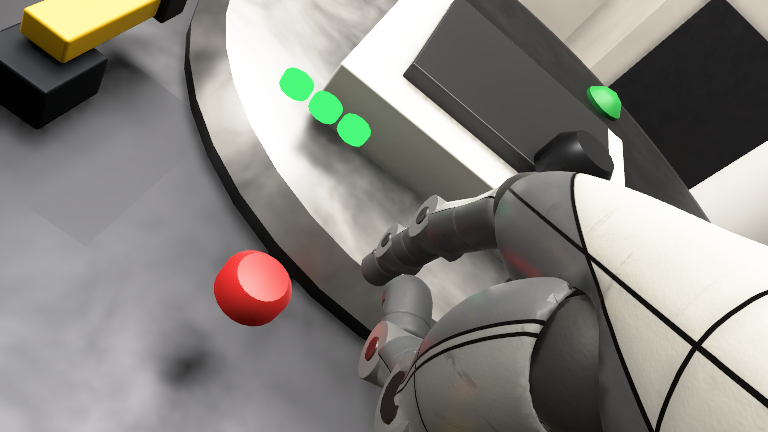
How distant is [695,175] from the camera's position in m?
1.84

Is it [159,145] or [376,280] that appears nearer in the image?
[376,280]

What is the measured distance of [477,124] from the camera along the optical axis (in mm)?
427

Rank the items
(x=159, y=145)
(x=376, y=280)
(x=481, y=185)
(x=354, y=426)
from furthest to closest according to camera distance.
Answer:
(x=481, y=185), (x=159, y=145), (x=354, y=426), (x=376, y=280)

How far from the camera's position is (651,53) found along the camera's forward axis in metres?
1.66

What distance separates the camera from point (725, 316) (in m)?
0.06

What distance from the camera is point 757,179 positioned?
3.376ft

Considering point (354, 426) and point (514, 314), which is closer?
point (514, 314)

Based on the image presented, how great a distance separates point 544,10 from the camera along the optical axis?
3210 mm

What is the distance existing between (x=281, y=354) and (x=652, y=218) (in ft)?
0.89

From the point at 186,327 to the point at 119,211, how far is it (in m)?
0.08

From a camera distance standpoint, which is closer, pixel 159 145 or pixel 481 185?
pixel 159 145

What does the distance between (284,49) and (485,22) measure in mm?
216

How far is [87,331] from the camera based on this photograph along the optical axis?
0.897 feet

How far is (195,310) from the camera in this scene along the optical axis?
31.2cm

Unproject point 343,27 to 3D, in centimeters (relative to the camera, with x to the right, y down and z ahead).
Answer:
(-3.8, -17.6, 51.5)

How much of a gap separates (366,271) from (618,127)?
0.81 meters

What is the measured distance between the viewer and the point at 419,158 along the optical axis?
0.41 meters

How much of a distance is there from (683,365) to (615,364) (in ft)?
0.03

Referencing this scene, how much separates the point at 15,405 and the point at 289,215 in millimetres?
175

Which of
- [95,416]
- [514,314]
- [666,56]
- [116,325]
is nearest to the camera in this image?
[514,314]

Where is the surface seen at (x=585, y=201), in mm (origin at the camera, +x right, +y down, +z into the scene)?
(38, -3, 103)

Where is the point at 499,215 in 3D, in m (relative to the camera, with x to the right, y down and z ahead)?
(0.026, 0.000, 0.126)
